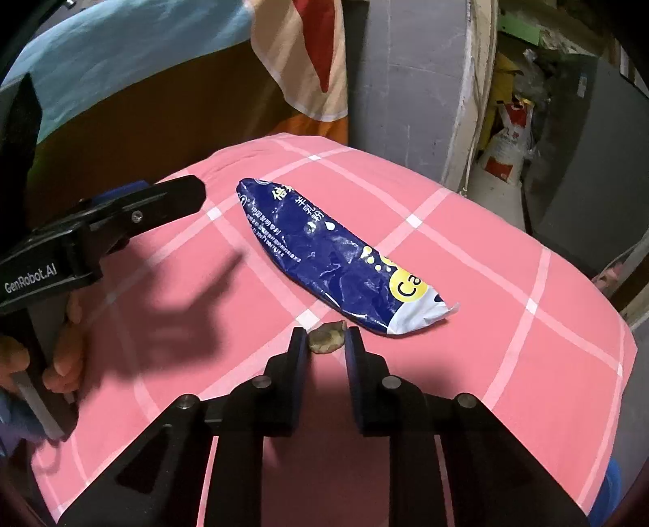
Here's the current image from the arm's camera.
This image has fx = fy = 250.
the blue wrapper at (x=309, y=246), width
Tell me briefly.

I'd put it at 4.3 centimetres.

